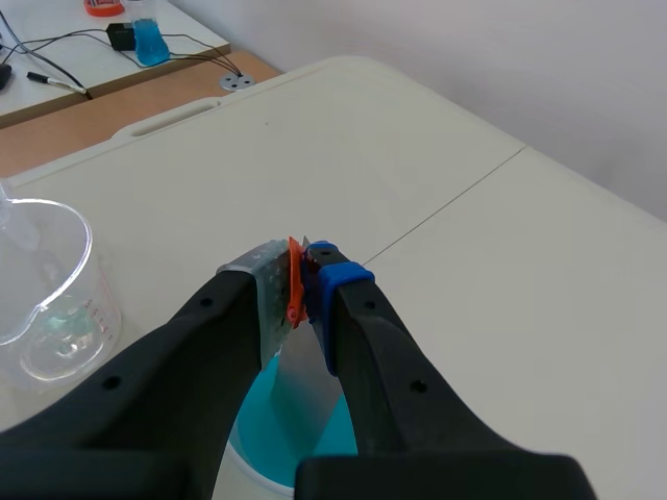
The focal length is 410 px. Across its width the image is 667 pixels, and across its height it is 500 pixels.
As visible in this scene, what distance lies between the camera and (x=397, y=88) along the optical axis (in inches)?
19.42

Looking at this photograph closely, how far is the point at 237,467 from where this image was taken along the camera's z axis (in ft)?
0.756

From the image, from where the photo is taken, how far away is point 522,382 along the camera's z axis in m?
0.273

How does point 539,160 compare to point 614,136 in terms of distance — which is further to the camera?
point 614,136

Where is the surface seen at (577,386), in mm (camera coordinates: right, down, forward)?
(162, 95, 274)

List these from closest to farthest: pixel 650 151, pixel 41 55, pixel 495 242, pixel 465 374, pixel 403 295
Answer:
pixel 465 374 → pixel 403 295 → pixel 495 242 → pixel 650 151 → pixel 41 55

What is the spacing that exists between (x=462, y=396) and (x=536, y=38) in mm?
461

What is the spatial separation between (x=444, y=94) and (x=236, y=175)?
407 mm

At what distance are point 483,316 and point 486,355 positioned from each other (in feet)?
0.104

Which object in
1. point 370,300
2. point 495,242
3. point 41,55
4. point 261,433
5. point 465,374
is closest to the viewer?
point 370,300

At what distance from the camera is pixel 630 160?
497mm

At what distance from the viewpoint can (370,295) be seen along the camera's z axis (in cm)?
9.6

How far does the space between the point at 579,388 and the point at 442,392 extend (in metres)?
0.265

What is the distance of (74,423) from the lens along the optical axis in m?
0.055

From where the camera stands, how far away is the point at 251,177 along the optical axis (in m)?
0.380

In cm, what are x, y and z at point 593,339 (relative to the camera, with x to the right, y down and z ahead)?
(18.7, 6.8, 29.7)

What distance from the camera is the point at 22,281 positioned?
27.2cm

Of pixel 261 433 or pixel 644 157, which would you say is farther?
pixel 644 157

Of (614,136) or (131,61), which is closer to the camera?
(614,136)

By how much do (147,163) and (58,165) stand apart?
0.250 feet

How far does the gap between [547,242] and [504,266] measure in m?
0.053

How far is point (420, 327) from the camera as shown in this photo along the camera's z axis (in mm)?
294

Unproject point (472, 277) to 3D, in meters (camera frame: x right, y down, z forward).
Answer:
(0.106, 0.024, 0.324)
